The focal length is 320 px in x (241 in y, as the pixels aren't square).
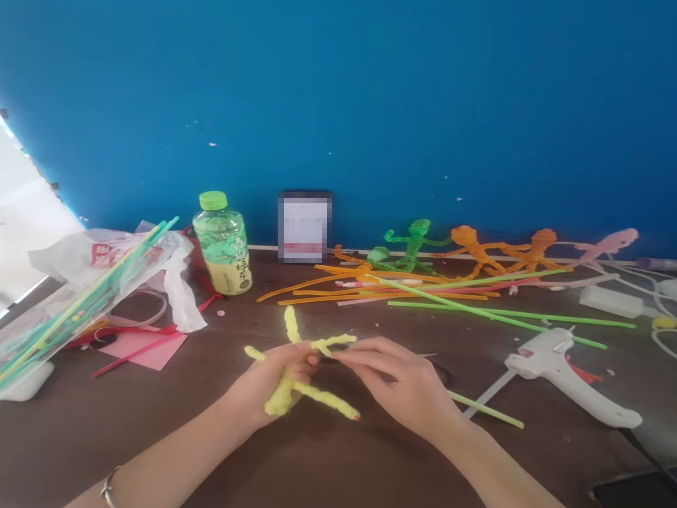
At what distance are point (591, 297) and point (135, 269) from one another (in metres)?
0.624

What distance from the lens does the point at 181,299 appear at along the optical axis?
0.359 metres

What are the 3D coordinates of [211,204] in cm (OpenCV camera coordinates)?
(-14.1, -7.4, 33.2)

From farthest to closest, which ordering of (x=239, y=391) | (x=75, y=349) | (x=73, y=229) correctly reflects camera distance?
(x=73, y=229) → (x=75, y=349) → (x=239, y=391)

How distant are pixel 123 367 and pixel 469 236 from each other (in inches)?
20.94

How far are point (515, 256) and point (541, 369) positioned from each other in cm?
23.6

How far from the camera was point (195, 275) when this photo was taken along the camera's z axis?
0.474 meters

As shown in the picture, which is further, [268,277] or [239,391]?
[268,277]

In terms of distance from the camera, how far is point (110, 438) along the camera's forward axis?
28.7 centimetres

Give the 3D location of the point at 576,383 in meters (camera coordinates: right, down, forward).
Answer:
(0.239, 0.179, 0.398)

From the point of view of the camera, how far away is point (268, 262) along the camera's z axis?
536mm

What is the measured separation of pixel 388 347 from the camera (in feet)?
1.057

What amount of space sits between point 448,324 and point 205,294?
0.343 m

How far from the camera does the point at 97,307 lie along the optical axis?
1.143 feet

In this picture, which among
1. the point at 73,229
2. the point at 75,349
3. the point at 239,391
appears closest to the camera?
the point at 239,391

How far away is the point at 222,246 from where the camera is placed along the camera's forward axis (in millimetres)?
368

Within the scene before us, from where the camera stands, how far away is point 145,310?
0.429 m

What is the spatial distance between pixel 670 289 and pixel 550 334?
255 millimetres

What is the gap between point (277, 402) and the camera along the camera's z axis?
0.968 ft

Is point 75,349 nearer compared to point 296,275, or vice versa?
point 75,349

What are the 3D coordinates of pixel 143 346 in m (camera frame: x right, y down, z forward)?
(-0.248, 0.158, 0.366)

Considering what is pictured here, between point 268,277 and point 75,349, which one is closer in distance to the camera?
point 75,349

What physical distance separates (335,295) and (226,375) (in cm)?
20.6
